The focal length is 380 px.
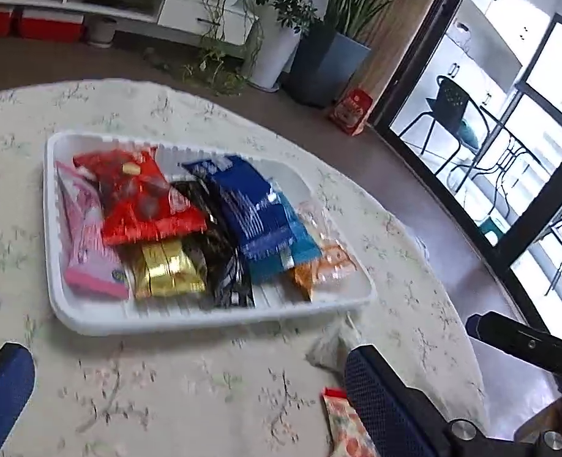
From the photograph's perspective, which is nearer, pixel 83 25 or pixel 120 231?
pixel 120 231

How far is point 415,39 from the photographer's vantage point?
2438mm

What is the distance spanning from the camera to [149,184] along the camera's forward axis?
0.266m

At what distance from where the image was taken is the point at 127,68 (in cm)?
160.6

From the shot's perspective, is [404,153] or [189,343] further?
[404,153]

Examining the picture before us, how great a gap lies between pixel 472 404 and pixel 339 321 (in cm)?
19.8

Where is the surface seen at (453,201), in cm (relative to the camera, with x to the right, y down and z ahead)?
(120.7, -19.0, 242.0)

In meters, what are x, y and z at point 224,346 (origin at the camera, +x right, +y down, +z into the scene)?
(-0.038, 0.084, 0.259)

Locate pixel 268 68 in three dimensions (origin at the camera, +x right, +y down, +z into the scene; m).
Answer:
(-0.037, -0.946, 2.120)

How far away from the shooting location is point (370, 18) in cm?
211.8

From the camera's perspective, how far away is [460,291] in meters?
1.742

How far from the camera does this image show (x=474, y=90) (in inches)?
118.05

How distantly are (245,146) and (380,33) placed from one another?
231.7cm

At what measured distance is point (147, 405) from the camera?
0.652 ft

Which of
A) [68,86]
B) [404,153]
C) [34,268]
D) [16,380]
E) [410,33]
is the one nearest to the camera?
[16,380]

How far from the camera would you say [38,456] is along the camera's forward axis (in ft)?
0.464

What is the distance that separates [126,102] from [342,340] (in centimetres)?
37.7

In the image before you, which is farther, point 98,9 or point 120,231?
point 98,9

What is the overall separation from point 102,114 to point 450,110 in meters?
2.685

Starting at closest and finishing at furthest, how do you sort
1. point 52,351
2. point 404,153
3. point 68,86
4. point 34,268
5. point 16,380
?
point 16,380
point 52,351
point 34,268
point 68,86
point 404,153

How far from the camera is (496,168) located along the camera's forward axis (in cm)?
308.6

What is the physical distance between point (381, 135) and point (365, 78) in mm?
492

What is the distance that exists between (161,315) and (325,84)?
2.309 metres
